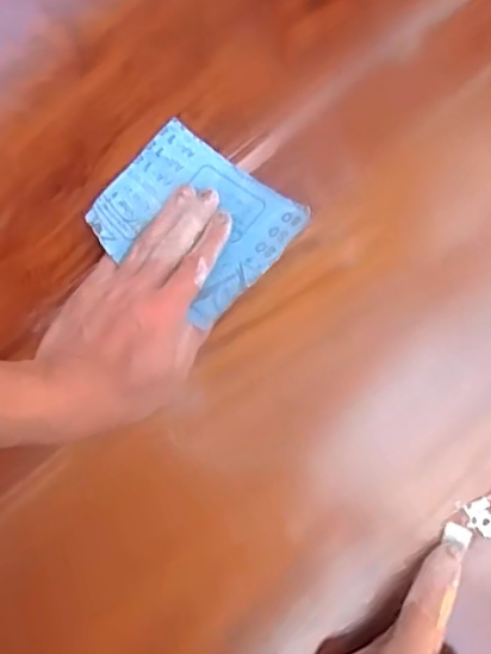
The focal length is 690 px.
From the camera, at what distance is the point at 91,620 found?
0.448 meters

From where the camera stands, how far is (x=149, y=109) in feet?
1.767

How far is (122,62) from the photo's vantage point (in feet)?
1.825

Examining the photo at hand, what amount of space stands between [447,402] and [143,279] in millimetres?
219

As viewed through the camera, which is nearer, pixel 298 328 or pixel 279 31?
pixel 298 328

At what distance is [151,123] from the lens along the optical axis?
0.530 metres

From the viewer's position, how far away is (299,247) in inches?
19.72

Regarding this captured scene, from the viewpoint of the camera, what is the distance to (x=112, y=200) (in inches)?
19.27

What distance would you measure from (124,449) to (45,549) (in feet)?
0.244

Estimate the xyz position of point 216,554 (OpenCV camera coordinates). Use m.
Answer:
(-0.016, 0.138, 0.454)

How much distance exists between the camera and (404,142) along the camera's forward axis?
0.509 metres

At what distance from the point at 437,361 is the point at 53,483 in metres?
0.271

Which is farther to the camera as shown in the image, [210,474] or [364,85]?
[364,85]

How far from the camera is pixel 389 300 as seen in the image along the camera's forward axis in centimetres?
48.1

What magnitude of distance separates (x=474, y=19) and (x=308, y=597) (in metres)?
0.448

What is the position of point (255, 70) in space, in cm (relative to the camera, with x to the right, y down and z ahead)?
(0.7, -20.9, 54.1)

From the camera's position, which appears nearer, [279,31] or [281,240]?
[281,240]

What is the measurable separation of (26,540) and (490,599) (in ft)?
0.965

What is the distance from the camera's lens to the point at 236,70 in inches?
21.26

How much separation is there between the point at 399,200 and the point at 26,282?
278 mm

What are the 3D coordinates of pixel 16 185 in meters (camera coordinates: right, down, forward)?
(-0.177, -0.112, 0.545)
